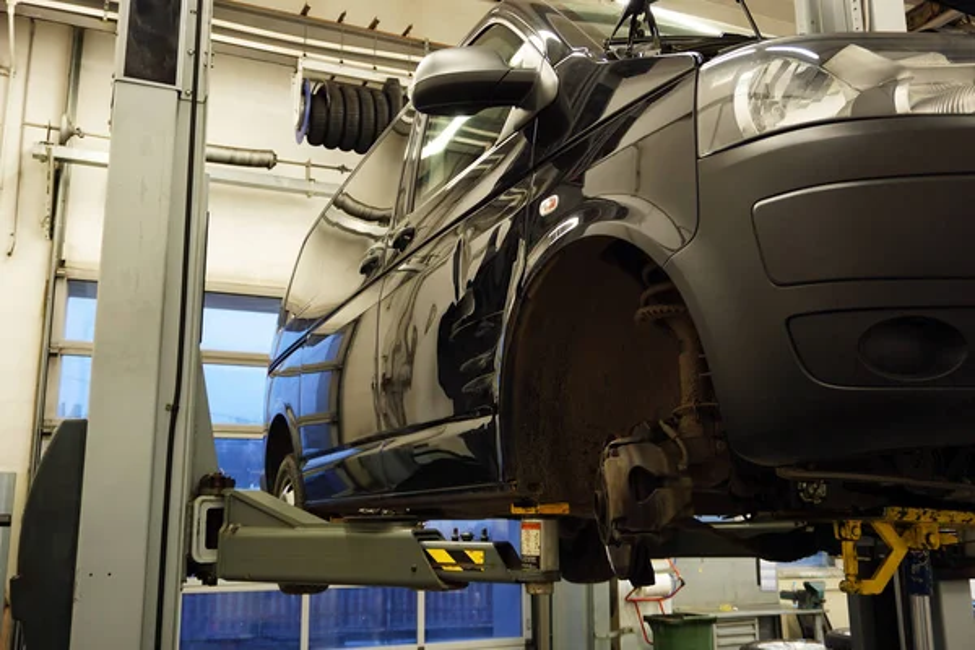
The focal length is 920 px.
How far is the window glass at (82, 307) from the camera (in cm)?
593.4
